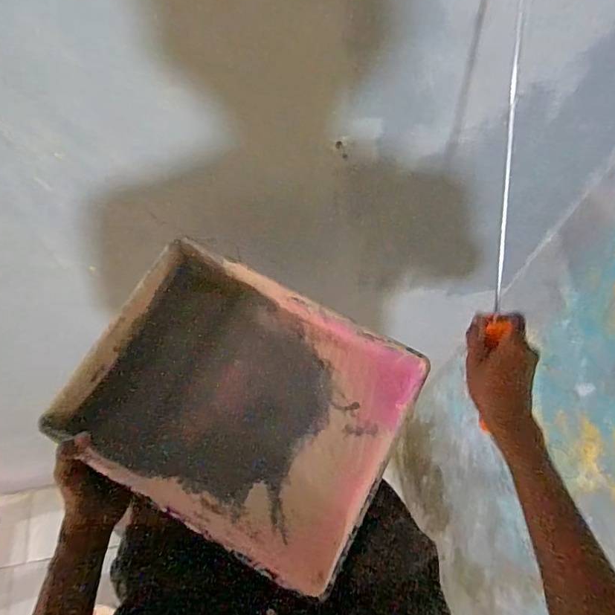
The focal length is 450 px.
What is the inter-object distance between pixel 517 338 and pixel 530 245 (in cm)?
59.9

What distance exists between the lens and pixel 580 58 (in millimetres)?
569

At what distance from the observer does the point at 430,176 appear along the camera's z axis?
2.327 ft

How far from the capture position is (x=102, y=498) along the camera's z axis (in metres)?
0.510

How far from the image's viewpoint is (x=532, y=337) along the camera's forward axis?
1027 mm

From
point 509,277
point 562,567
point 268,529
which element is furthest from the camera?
point 509,277

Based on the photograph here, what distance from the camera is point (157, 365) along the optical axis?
56.7 cm

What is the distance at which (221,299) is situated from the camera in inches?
23.81

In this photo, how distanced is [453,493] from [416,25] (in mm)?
1621

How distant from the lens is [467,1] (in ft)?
1.541

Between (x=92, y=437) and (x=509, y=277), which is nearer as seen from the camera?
(x=92, y=437)

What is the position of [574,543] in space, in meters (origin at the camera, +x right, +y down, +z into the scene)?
(0.234, 0.208, 0.406)

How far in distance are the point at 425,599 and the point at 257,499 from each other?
0.673 feet

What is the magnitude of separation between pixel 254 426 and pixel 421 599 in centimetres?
25.6

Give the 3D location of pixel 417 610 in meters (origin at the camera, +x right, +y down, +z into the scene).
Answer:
(0.114, 0.316, 0.480)

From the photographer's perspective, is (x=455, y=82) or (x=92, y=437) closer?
(x=92, y=437)

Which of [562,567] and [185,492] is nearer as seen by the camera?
[562,567]

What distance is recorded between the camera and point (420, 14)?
1.558ft

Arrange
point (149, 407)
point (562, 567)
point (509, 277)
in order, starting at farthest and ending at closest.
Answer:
1. point (509, 277)
2. point (149, 407)
3. point (562, 567)

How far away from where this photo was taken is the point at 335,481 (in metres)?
0.515

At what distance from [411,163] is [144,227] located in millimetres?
427

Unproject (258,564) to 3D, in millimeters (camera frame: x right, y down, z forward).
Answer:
(-49, 254, 452)

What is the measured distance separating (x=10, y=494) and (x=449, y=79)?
2.693m
